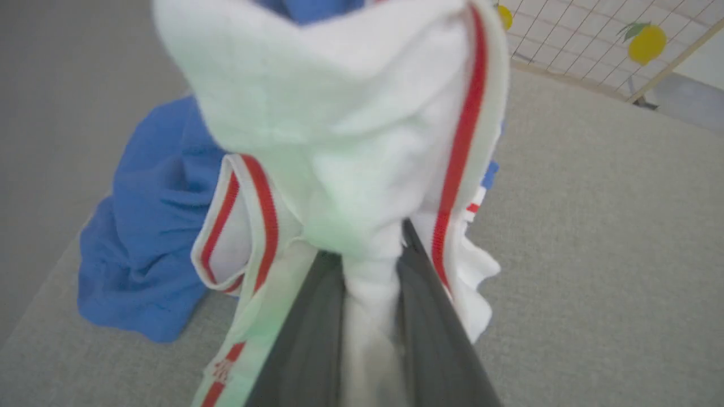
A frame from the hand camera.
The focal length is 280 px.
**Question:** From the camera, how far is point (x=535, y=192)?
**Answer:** 179 millimetres

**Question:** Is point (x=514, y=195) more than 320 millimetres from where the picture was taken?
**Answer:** no

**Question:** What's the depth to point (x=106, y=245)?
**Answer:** 131 millimetres

